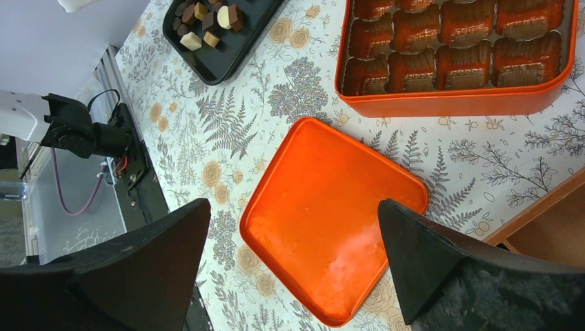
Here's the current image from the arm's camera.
If the gripper were moved 20cm forward, would its fingertips stop short of the black tray at (214, 62)? (Y/N)
Y
Can you tell me if the black tray at (214, 62) is right or left of the orange compartment box at (519, 96) in this shot?
Left
For the orange compartment box at (519, 96) to reach the black tray at (214, 62), which depth direction relative to the camera is needed: farther or closer?
Farther
